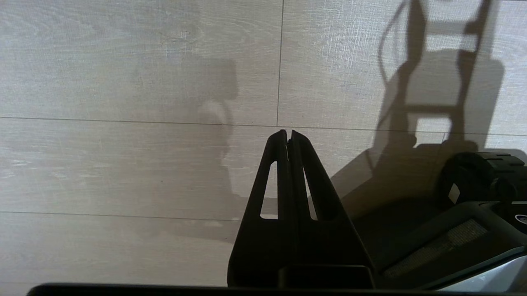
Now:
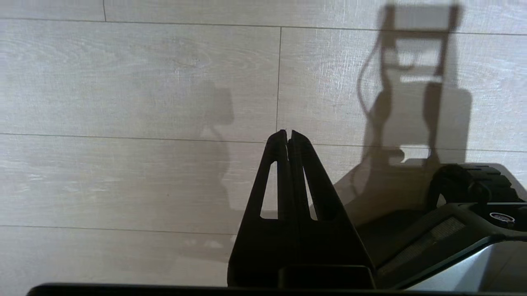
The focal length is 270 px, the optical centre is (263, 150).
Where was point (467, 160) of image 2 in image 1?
[486, 145]
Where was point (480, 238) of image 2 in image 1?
[508, 249]
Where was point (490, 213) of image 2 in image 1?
[516, 216]
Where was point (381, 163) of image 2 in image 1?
[391, 148]
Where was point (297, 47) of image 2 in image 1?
[303, 17]
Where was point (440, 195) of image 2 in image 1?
[454, 184]
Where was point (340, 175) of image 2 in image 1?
[346, 161]
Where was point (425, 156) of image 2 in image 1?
[440, 141]
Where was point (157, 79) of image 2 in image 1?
[143, 55]
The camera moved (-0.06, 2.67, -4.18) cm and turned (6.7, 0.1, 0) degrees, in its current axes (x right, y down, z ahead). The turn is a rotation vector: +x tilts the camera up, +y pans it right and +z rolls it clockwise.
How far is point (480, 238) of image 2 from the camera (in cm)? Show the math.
Match in image 1: (508, 249)
Lens distortion: small
With the camera's turn undone = (508, 249) rotated by (-6.7, -0.1, 0) degrees = (520, 286)
Disparity in y = 286 - 238 = 48 px
Pixels from centre = 286 - 150 = 136 px
Depth = (focal length × move down - pixels from centre × move ahead) / disparity = (270 × 2.67 - 136 × (-4.18)) / 48 = (720.9 - (-568.48)) / 48 = 1289.38 / 48 = 26.9 cm
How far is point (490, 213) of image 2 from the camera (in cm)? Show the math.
Match in image 1: (516, 216)
Lens distortion: small
With the camera's turn undone = (516, 216) rotated by (-6.7, -0.1, 0) degrees = (524, 250)
Disparity in y = 250 - 213 = 37 px
Pixels from centre = 250 - 150 = 100 px
Depth = (focal length × move down - pixels from centre × move ahead) / disparity = (270 × 2.67 - 100 × (-4.18)) / 37 = (720.9 - (-418)) / 37 = 1138.9 / 37 = 30.8 cm
